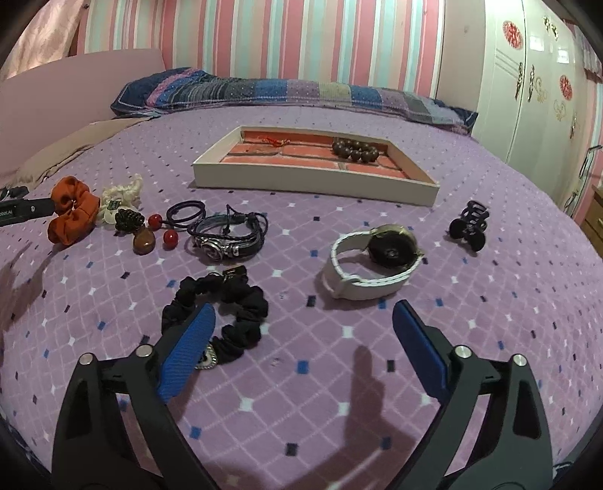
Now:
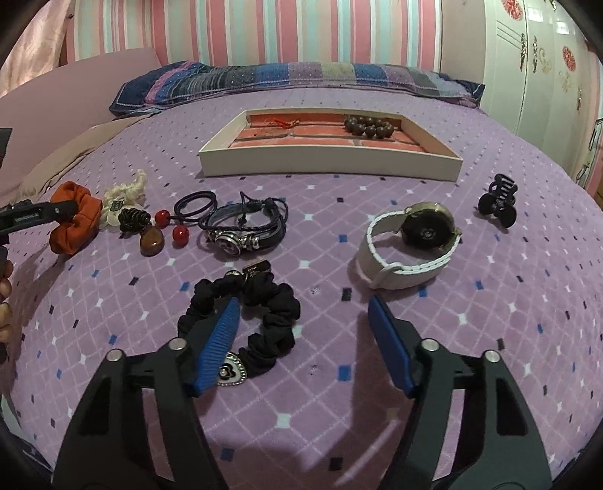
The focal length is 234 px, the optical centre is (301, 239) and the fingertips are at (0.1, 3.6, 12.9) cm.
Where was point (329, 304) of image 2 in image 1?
[294, 308]
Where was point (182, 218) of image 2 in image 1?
[173, 223]
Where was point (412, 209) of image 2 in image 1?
[378, 230]
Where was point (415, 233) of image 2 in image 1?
[380, 252]
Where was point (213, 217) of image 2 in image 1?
[201, 225]
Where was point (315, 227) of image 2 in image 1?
[290, 241]
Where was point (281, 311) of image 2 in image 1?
[251, 308]
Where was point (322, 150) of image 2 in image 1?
[306, 172]
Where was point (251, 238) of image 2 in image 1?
[233, 246]
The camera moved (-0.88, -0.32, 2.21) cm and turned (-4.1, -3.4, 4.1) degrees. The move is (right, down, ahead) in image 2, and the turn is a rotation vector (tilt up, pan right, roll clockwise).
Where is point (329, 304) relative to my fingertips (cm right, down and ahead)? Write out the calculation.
Match in image 1: (294, 308)
Lens distortion: small
With the camera's turn undone = (294, 308) rotated by (4.1, 3.4, -4.1) degrees = (312, 290)
Parallax in x = 312 - 329 = -17 px
Pixels from centre = 312 - 301 = 11 px
Depth = (focal length * move right - pixels from centre * move ahead) / parallax = (234 * (-0.88) - 11 * 2.21) / (-17) = (-205.92 - 24.31) / (-17) = -230.23 / (-17) = 13.5 cm
Right of the camera: about 1.7 cm
Down from the camera: about 3.9 cm
Offset = (right, down, depth) - fingertips = (1.7, 3.9, 13.5) - (0.1, 3.6, 12.9) = (1.6, 0.3, 0.6) cm
Would the fingertips close on that exact spot? maybe
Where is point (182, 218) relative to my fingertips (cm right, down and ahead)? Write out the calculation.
Match in image 1: (173, 223)
Lens distortion: too large to triangulate
Depth: about 19.5 cm
Right of the camera: about -10.9 cm
Down from the camera: about -2.0 cm
Offset = (right, down, depth) - fingertips = (-10.9, -2.0, 19.5) - (0.1, 3.6, 12.9) = (-11.0, -5.6, 6.6) cm
Would the fingertips close on that exact spot? no
